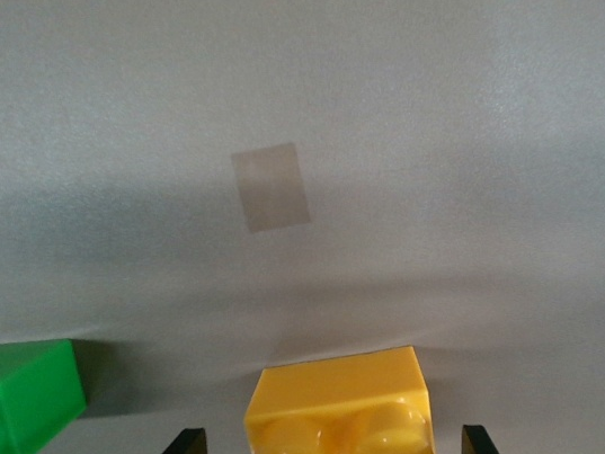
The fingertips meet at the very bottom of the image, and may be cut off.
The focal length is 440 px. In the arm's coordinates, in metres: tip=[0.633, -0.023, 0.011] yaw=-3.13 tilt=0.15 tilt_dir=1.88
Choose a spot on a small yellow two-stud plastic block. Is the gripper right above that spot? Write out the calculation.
Small yellow two-stud plastic block: at (341, 433)
Where the gripper would land: (336, 435)
Offset right in the image: about 0.002 m
Offset up in the image: about 0.009 m
Image right, in the arm's axes = (cos(yaw), sin(yaw)) = (cos(-3.13), sin(-3.13)) = (-1.000, -0.012)
Image up, in the arm's axes = (-sin(yaw), cos(yaw)) = (0.012, -1.000)
Move = offset right * image right + offset up * image up = 0.002 * (-1.000, -0.012) + 0.009 * (0.012, -1.000) = (-0.002, -0.009) m
New position = tip + move = (0.633, -0.023) + (-0.002, -0.009) = (0.631, -0.032) m
Length of the move = sqrt((-0.002)^2 + (-0.009)^2) = 0.009 m
Lined up (within 0.02 m)? 0.009 < 0.02, so yes
